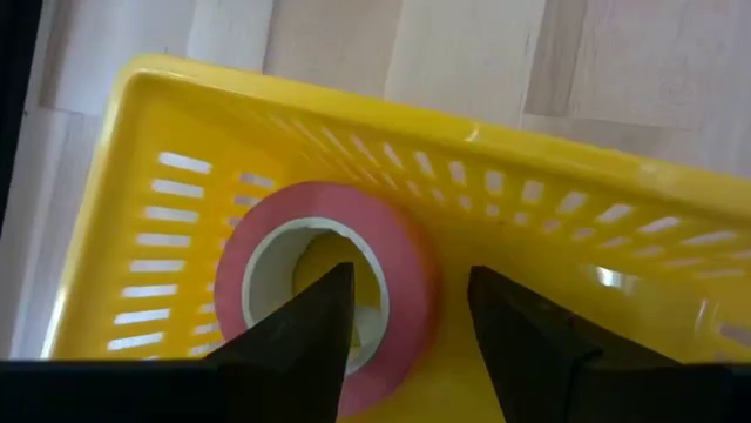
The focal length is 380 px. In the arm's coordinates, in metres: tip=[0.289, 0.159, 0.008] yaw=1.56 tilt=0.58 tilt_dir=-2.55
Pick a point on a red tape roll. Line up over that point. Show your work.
Red tape roll: pixel (309, 209)
Spot straight below the gripper: (413, 280)
Gap right in the picture: about -0.022 m
Gap up in the picture: about 0.019 m
Picture right, in the arm's axes = (cos(yaw), sin(yaw)) = (cos(1.56), sin(1.56)) = (0.011, 1.000)
Picture up, in the arm's axes = (-sin(yaw), cos(yaw)) = (-1.000, 0.011)
Move = gap right * picture right + gap up * picture up = -0.022 * (0.011, 1.000) + 0.019 * (-1.000, 0.011) = (-0.019, -0.022) m
Target = tip + move = (0.289, 0.159) + (-0.019, -0.022) = (0.270, 0.137) m
Distance to move = sqrt((-0.019)^2 + (-0.022)^2) = 0.029 m
Lined up to begin with (within 0.02 m)? 0.029 >= 0.02, so no
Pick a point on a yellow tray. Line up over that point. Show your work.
Yellow tray: pixel (183, 178)
Spot straight below the gripper: (413, 280)
Gap right in the picture: about -0.047 m
Gap up in the picture: about 0.025 m
Picture right, in the arm's axes = (cos(yaw), sin(yaw)) = (cos(1.56), sin(1.56)) = (0.011, 1.000)
Picture up, in the arm's axes = (-sin(yaw), cos(yaw)) = (-1.000, 0.011)
Move = gap right * picture right + gap up * picture up = -0.047 * (0.011, 1.000) + 0.025 * (-1.000, 0.011) = (-0.026, -0.047) m
Target = tip + move = (0.289, 0.159) + (-0.026, -0.047) = (0.263, 0.112) m
Distance to move = sqrt((-0.026)^2 + (-0.047)^2) = 0.054 m
Lined up to begin with (within 0.02 m)? 0.054 >= 0.02, so no
